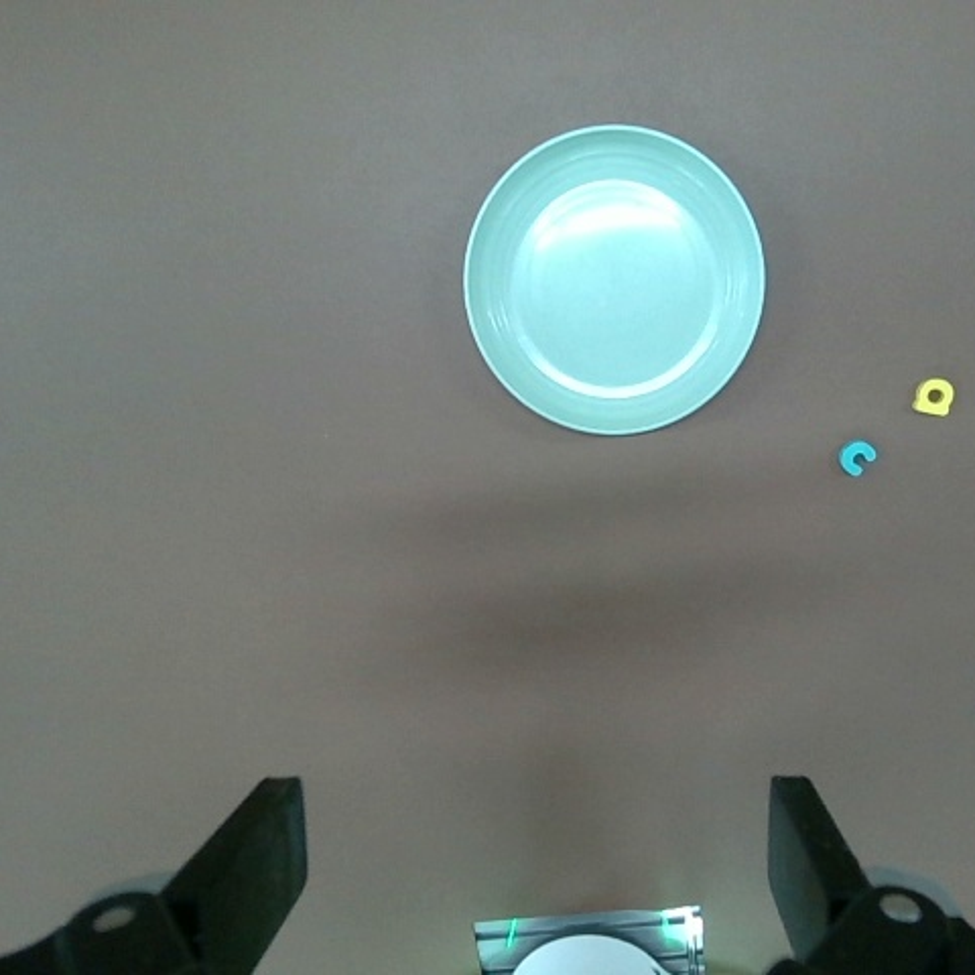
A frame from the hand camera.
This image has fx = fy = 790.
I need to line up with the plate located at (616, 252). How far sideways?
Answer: Right by 0.028 m
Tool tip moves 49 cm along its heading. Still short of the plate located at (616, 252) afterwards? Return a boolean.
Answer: False
